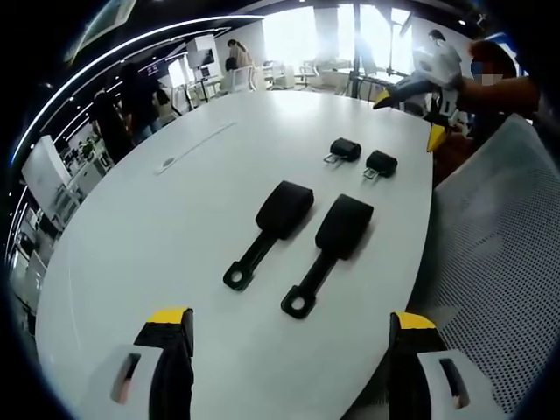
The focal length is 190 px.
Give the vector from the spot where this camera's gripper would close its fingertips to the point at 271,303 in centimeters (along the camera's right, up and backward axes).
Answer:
(-2.2, -2.5, -6.4)

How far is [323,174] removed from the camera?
292 mm

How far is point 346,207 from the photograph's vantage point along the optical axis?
0.206 m

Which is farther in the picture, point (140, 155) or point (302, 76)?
point (302, 76)

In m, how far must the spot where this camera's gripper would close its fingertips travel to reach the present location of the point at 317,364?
0.082

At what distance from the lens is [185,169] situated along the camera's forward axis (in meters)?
0.352

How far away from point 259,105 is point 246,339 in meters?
0.705

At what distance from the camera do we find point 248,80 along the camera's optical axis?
203.4cm

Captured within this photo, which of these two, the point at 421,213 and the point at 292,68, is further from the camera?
the point at 292,68

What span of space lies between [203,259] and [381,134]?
464mm

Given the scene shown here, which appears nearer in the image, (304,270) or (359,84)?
(304,270)

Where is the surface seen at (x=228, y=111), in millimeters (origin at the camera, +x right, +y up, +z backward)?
(-230, 421, -586)

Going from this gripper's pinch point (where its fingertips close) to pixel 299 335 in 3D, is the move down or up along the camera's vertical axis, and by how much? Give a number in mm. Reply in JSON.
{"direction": "down", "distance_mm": 52}

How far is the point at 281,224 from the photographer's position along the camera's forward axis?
213 millimetres

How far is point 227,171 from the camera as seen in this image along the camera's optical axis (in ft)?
1.056

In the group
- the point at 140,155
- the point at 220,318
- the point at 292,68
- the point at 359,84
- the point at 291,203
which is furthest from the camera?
the point at 292,68

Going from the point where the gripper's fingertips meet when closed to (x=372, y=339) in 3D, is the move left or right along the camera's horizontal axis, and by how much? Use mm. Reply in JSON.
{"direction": "right", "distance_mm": 79}

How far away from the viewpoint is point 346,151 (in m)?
0.304

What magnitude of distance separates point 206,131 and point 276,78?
3878 mm

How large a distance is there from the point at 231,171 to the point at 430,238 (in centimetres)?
35.1

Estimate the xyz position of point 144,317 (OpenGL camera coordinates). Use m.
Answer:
(-0.190, -0.124, -0.165)

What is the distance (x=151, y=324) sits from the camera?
65 millimetres

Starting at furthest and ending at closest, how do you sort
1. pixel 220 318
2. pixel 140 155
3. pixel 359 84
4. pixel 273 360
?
pixel 359 84 → pixel 140 155 → pixel 220 318 → pixel 273 360

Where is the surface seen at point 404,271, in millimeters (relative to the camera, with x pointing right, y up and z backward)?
(135, -58, -183)

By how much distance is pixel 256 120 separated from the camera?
0.476m

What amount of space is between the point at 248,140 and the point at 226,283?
12.88 inches

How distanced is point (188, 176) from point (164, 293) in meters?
0.242
